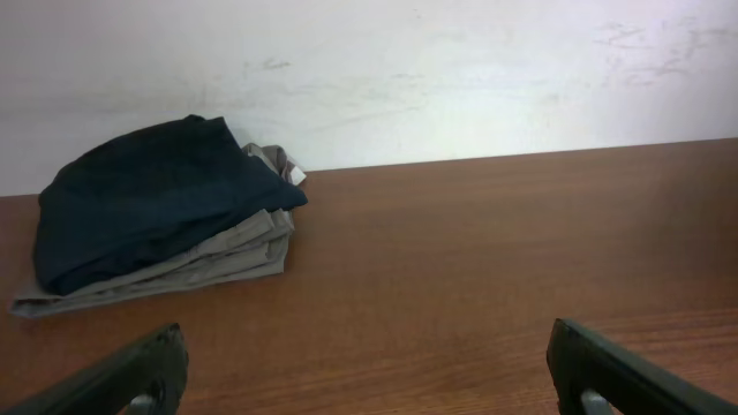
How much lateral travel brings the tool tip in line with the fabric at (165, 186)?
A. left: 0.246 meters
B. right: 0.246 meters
A

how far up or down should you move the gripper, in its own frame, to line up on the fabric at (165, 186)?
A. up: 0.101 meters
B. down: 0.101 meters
B

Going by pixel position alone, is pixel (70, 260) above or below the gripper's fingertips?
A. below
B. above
B

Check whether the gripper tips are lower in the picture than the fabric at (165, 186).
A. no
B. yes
B

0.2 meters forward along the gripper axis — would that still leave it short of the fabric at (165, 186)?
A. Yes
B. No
A

